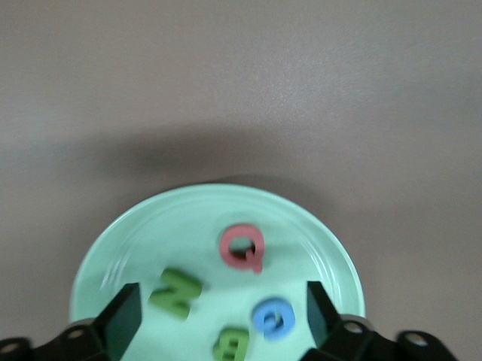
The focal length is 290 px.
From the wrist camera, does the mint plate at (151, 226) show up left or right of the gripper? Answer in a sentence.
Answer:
To reach the mint plate at (151, 226), the hand has to go left.
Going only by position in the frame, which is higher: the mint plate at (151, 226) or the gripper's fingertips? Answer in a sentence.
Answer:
The mint plate at (151, 226) is higher in the frame.
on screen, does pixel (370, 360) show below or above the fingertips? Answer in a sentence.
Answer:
In the picture, pixel (370, 360) is below the fingertips.
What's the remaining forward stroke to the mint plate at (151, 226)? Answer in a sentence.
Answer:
Looking down the gripper's axis, the fingertips are behind the mint plate at (151, 226) by 4.3 cm.
